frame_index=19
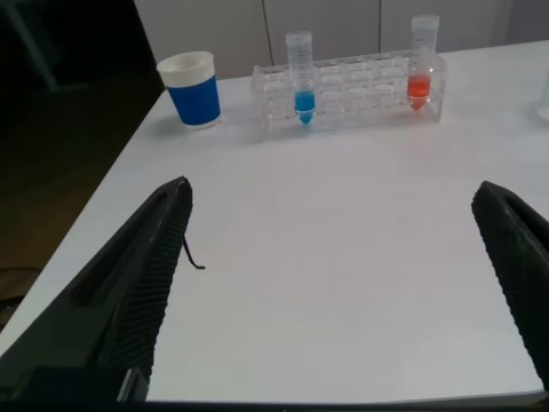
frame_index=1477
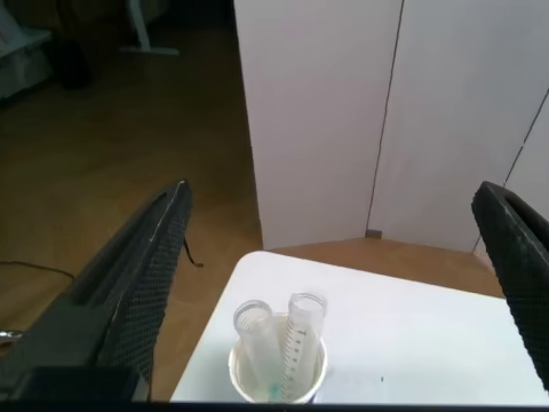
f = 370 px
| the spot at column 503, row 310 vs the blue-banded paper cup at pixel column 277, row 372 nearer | the blue-banded paper cup at pixel column 277, row 372 |
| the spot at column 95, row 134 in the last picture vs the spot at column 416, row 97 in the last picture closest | the spot at column 416, row 97 in the last picture |
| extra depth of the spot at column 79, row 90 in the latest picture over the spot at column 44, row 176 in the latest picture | 64 centimeters |
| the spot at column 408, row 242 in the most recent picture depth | 138 centimeters |
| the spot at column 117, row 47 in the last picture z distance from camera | 292 centimeters |
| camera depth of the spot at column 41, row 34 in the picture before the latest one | 311 centimeters |
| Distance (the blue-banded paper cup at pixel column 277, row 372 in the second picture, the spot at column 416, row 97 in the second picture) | 91 centimeters |
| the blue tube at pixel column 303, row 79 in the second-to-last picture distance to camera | 45 centimeters |
